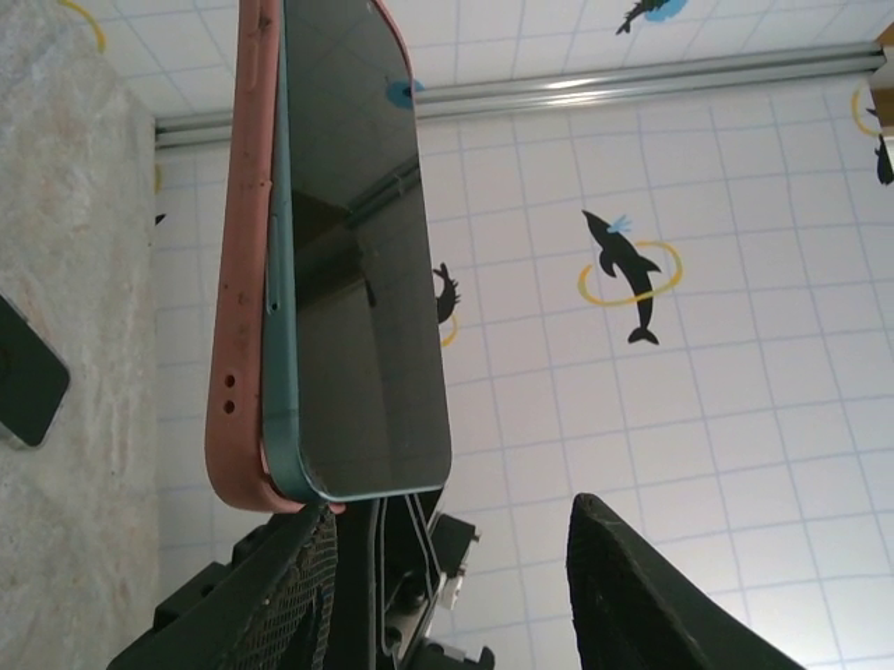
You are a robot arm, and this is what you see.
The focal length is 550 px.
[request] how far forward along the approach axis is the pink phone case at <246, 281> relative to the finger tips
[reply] Approximately 0.039 m.
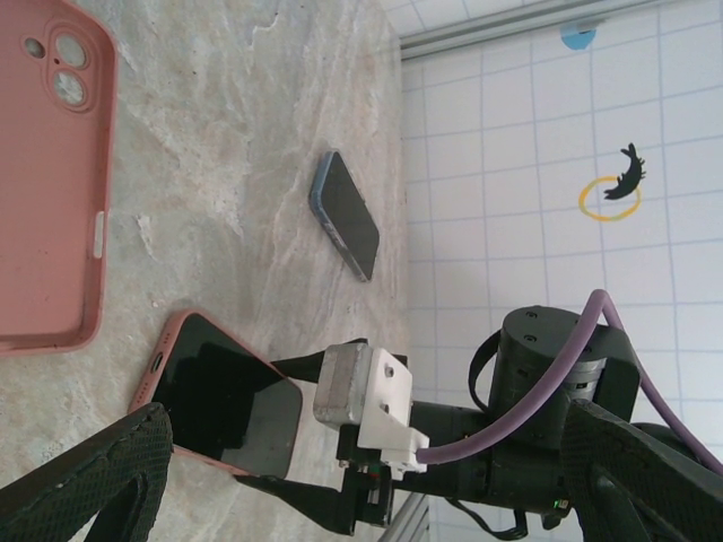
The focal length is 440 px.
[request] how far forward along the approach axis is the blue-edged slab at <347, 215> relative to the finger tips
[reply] Approximately 0.359 m.
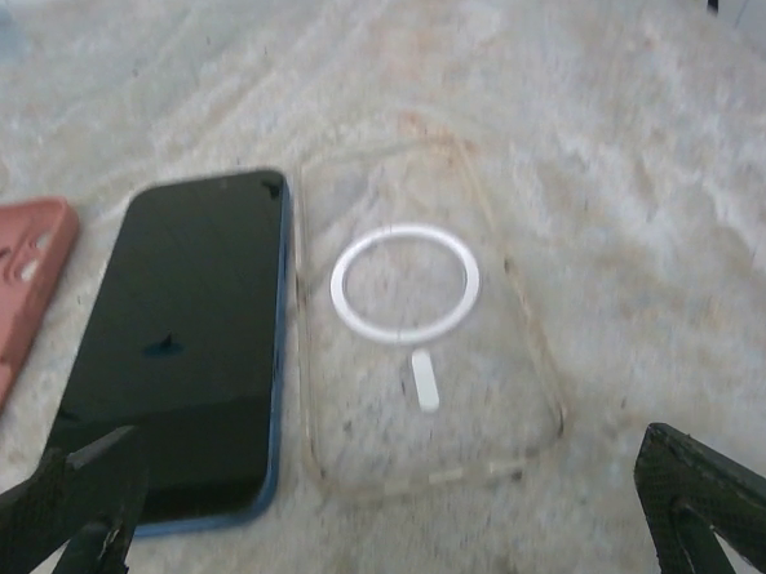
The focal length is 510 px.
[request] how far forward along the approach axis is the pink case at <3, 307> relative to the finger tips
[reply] Approximately 0.098 m.
